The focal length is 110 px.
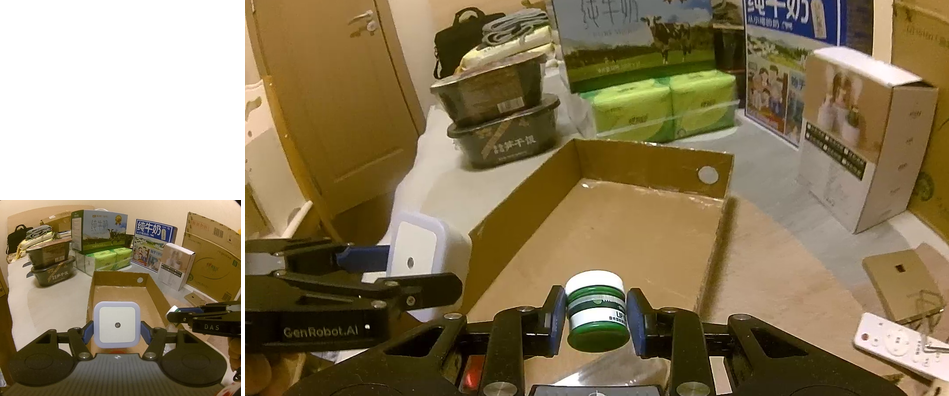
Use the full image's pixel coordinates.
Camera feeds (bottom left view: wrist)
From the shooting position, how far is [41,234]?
717 millimetres

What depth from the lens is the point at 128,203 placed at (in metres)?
1.058

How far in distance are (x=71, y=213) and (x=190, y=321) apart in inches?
23.33

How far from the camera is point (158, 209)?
2.932 ft

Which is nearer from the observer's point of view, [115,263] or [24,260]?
[115,263]

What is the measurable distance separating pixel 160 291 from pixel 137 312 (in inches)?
8.77

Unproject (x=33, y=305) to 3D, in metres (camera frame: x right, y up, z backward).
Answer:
(-0.293, -0.033, -0.312)

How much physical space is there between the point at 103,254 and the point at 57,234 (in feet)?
2.839

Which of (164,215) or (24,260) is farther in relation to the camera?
(164,215)

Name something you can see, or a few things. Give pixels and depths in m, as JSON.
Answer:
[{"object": "white carton", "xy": [175, 265], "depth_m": 0.433}, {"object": "square white night light", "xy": [117, 324], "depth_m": 0.139}, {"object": "blue milk box", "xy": [153, 243], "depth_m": 0.537}]

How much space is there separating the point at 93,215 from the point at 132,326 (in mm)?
454

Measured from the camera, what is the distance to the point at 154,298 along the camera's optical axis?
378 mm

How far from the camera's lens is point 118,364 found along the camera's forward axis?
0.053m

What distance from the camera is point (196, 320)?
115 millimetres

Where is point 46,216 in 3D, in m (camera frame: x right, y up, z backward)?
(-0.867, 0.950, -0.897)

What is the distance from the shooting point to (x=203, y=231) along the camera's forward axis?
0.365m

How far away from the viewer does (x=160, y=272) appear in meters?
0.509

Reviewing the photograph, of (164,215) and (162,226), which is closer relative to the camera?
(162,226)
